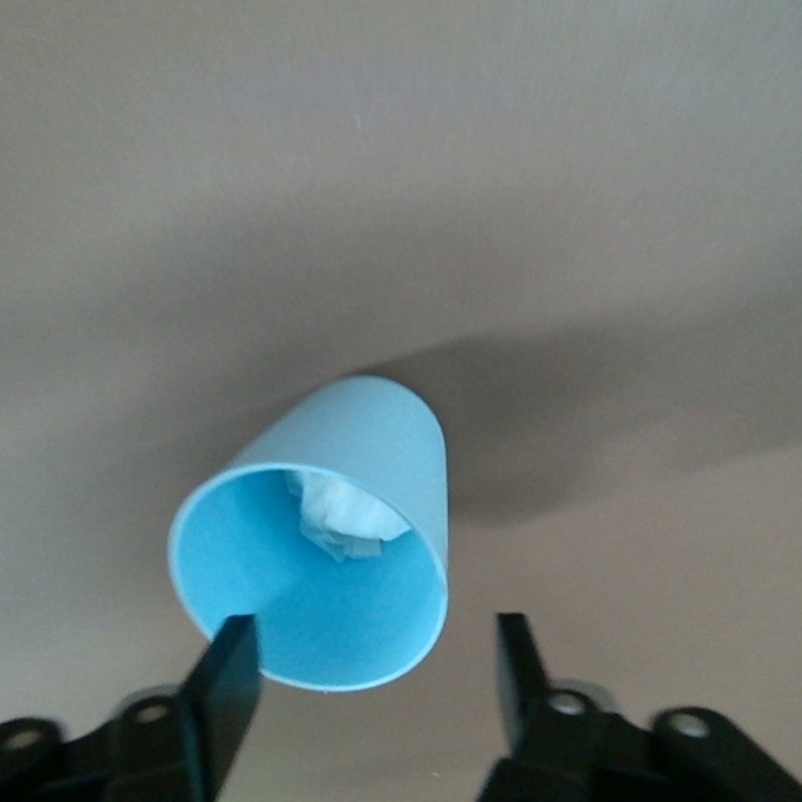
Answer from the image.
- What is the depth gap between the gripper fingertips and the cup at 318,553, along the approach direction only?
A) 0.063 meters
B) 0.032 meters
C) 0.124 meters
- A
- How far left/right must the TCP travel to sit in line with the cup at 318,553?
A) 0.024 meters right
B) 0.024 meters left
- B
